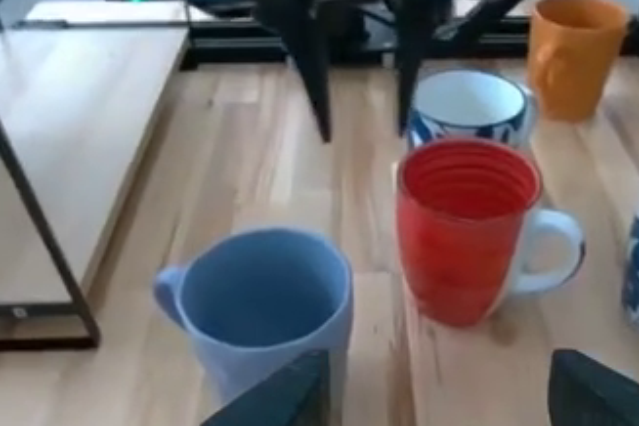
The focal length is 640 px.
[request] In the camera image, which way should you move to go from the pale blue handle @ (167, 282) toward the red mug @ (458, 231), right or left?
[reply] Right.
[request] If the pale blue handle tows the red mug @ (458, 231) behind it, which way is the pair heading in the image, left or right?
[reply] Left.
